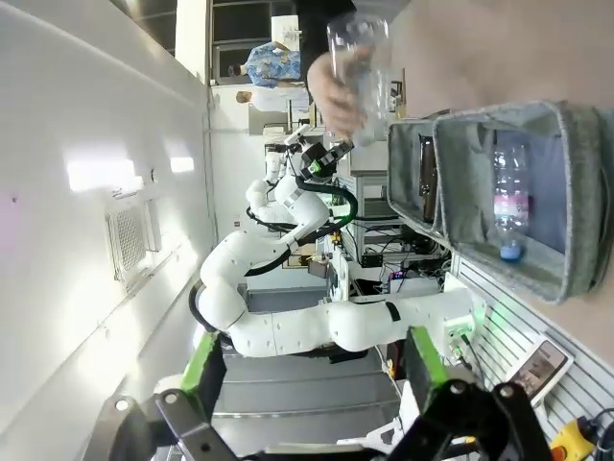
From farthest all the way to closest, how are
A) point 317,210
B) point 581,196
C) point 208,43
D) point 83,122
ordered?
1. point 208,43
2. point 83,122
3. point 317,210
4. point 581,196

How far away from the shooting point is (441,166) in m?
0.526

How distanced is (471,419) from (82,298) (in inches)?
99.48

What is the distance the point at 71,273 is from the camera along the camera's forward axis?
6.299ft

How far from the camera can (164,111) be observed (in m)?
3.596

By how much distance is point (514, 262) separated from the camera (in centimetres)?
43.5

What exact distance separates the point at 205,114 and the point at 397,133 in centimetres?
483.1

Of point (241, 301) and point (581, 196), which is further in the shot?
point (241, 301)

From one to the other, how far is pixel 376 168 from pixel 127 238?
2208 millimetres

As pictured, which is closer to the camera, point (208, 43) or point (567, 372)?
point (567, 372)

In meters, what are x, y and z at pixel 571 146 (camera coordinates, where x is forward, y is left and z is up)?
(0.247, -0.246, 0.083)

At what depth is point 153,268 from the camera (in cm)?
324.8

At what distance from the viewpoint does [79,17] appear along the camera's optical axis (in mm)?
1743

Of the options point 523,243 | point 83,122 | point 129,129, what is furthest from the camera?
point 129,129

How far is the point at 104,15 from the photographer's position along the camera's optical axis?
207.0cm

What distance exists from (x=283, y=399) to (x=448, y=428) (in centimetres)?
402.3

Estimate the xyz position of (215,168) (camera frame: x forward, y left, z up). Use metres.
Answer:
(5.265, 1.447, 1.067)

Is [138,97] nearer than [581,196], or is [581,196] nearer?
[581,196]

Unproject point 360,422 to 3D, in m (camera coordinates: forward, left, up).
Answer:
(3.369, -0.579, -2.023)

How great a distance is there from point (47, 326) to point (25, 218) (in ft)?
2.126

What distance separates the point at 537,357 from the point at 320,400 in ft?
11.607

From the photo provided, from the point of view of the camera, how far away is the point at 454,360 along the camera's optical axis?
2.791 feet

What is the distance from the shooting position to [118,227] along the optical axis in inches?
102.26
